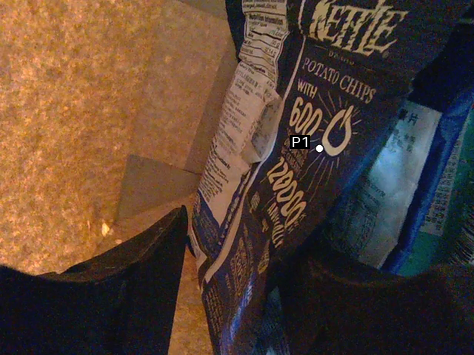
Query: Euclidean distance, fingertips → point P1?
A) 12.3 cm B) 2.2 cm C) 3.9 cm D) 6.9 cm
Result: D
